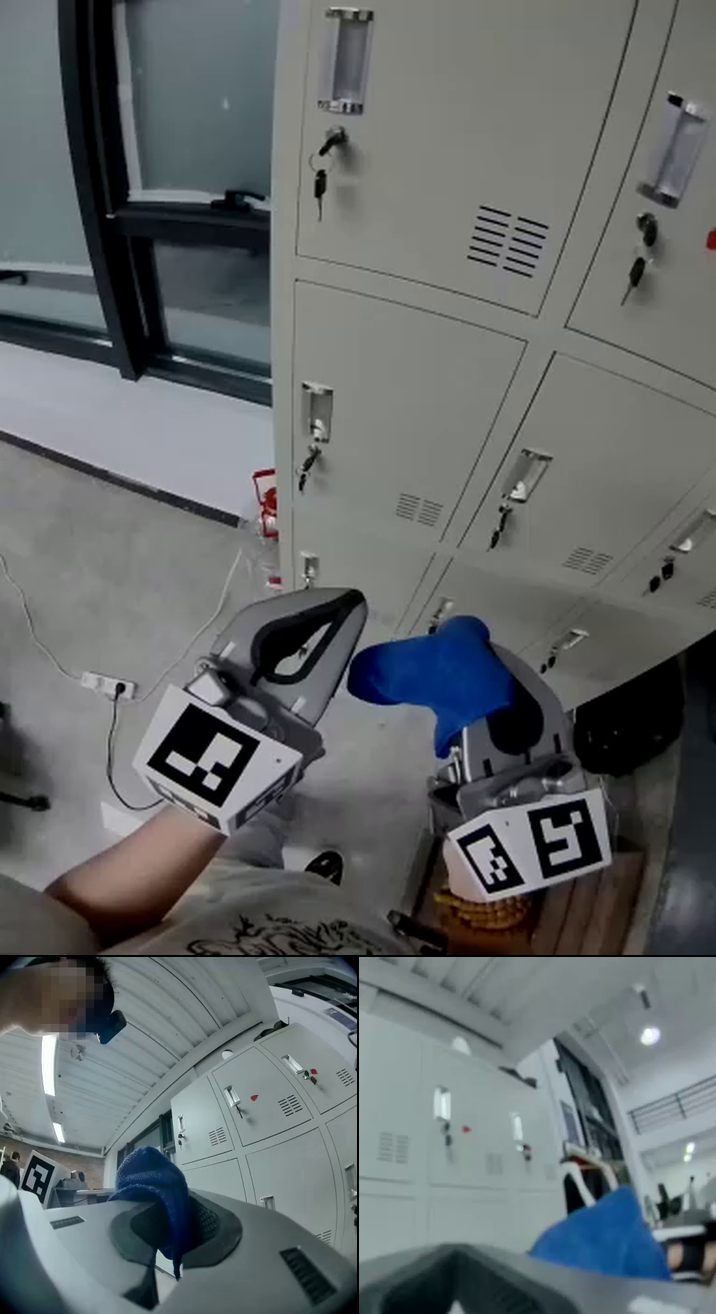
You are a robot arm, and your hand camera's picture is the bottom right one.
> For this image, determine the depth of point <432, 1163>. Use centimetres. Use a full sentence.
The z-distance from the camera to point <432, 1163> is 39.6 cm.
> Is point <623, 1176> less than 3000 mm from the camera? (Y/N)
Y.
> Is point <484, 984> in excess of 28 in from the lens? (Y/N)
Y.
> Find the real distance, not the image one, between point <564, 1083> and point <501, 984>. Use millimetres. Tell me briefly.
Straight-line distance, point <564, 1083> to point <501, 984>: 1552 mm.
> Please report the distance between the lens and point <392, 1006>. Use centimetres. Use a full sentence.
The depth of point <392, 1006> is 93.7 cm.
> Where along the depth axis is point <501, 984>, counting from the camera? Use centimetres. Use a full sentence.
The estimated depth of point <501, 984> from the camera is 137.6 cm.
